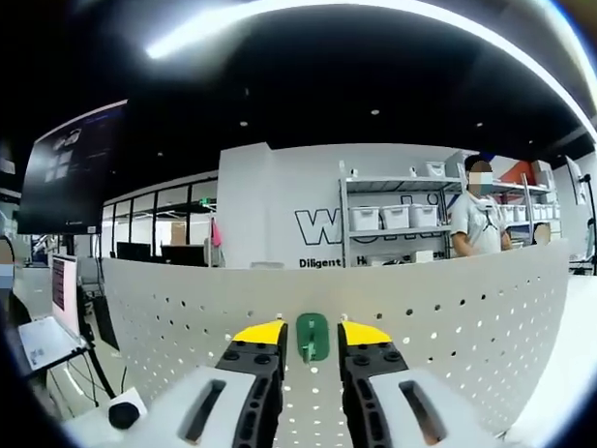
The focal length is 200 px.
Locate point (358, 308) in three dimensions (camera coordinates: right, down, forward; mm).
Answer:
(44, 63, 139)

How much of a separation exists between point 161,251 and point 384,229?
3754 millimetres

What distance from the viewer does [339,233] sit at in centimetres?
257.5

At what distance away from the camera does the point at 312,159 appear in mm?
2778

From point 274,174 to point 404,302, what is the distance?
280.9 centimetres

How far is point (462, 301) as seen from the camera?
4.74 inches

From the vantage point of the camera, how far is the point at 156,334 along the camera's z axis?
178mm

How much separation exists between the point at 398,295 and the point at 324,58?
88.20 inches

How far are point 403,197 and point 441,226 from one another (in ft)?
2.37

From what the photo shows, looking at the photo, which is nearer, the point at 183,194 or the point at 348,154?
the point at 348,154

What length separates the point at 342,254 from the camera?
2.52 metres

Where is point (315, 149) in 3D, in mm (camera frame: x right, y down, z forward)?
(242, -1069, 2794)

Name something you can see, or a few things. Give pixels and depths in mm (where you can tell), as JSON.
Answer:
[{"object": "small green plastic hook", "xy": [312, 337], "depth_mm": 143}, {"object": "ceiling strip", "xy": [373, 4]}]

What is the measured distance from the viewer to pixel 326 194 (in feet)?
8.77

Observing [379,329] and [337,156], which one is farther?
[337,156]

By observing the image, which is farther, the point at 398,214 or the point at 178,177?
the point at 178,177

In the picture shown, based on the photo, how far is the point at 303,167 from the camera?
2775 millimetres

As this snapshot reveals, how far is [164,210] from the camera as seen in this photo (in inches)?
148.90
